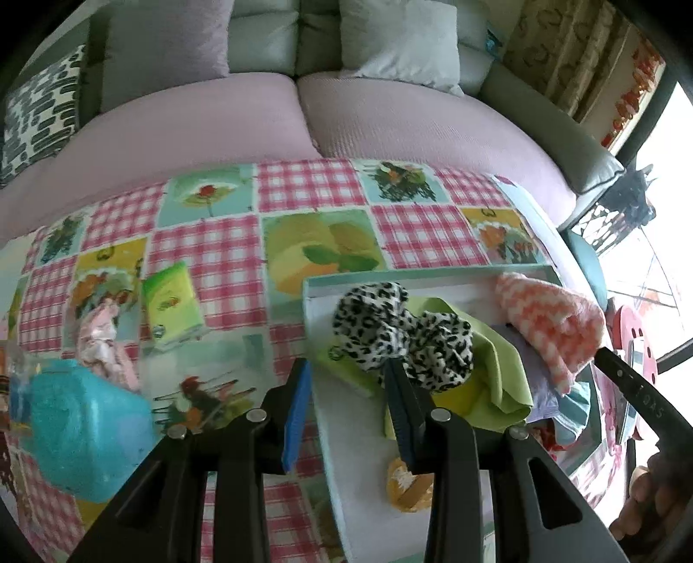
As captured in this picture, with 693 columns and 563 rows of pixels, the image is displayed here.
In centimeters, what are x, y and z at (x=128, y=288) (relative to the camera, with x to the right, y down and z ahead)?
(-21.2, -0.9, 19.6)

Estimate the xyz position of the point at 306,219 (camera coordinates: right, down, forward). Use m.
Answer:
(-0.040, -0.080, 0.263)

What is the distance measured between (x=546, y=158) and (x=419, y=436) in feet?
2.829

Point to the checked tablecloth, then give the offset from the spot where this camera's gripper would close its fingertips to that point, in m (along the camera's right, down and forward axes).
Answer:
[206, 252], offset (-0.133, -0.078, 0.098)

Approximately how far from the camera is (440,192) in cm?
32.0

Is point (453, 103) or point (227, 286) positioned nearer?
point (227, 286)

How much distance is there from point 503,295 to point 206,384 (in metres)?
0.275

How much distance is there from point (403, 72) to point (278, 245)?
675mm

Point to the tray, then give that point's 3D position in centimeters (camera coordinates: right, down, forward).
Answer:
(328, 285), at (-1.3, -1.0, 21.0)

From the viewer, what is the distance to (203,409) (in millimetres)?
168

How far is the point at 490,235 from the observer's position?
297 millimetres

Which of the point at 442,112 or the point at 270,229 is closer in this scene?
the point at 270,229

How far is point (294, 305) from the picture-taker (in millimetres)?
220

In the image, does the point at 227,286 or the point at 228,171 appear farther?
the point at 228,171

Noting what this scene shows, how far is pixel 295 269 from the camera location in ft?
0.770

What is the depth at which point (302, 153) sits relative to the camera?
0.362 meters

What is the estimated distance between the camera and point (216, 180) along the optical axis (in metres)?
0.271

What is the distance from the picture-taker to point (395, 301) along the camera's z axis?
6.02 inches

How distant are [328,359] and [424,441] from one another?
0.116 metres
